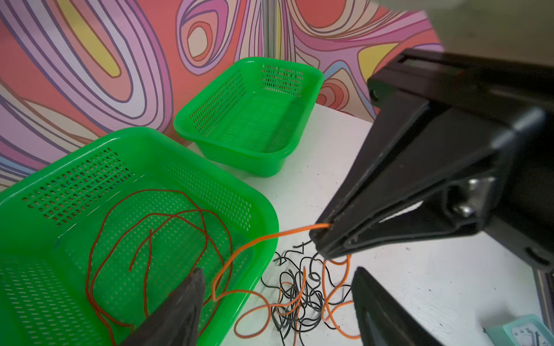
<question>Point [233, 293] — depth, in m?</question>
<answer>0.214m.</answer>
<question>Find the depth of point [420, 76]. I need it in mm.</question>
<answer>94mm.</answer>
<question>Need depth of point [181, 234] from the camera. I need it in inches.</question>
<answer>13.6in.</answer>
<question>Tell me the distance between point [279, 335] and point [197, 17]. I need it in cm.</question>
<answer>59.0cm.</answer>
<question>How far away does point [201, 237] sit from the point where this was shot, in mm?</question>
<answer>342mm.</answer>
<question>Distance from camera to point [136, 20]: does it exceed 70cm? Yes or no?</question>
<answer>No.</answer>
